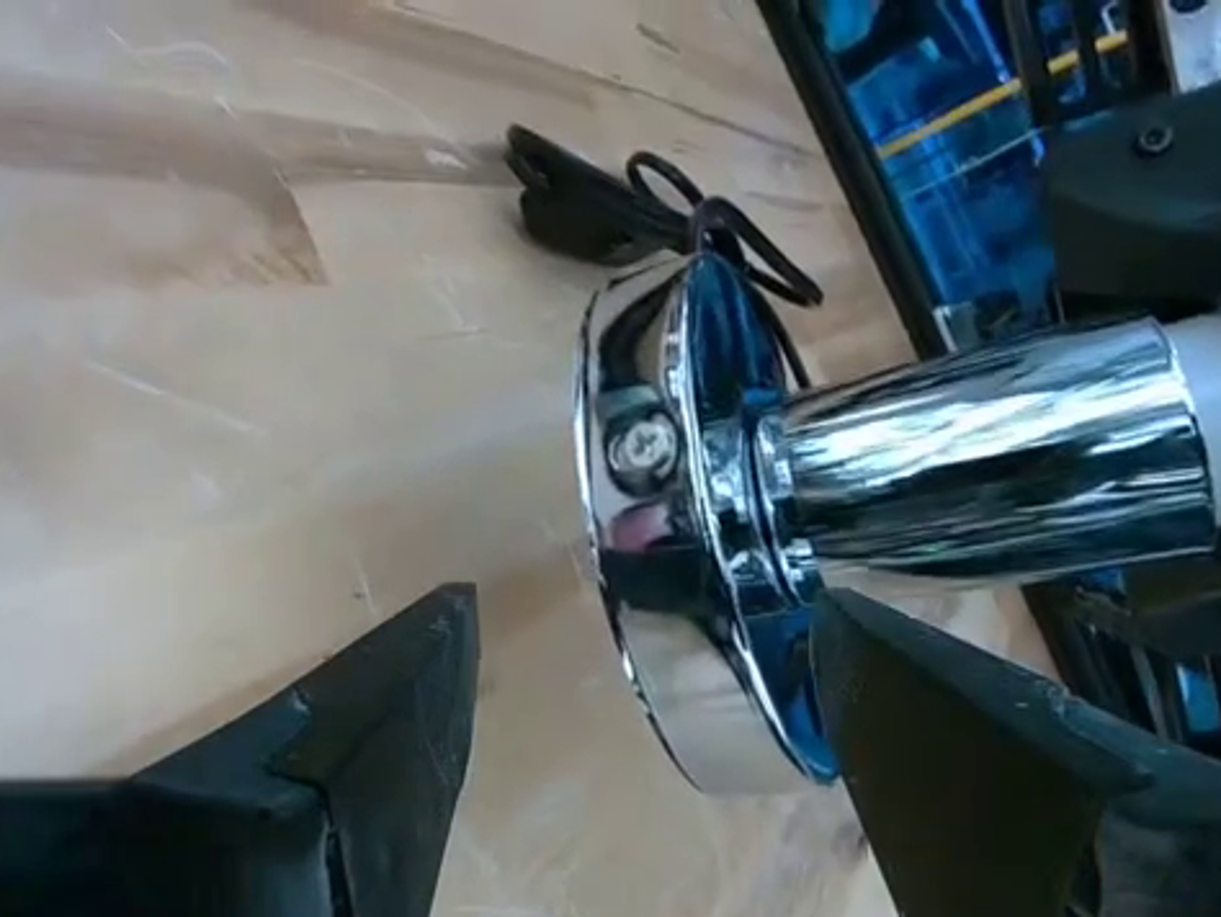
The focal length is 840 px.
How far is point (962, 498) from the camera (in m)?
0.120
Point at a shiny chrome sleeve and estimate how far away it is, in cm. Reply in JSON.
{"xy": [993, 464], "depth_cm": 11.9}
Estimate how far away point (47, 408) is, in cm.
13.3
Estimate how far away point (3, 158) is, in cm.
14.1
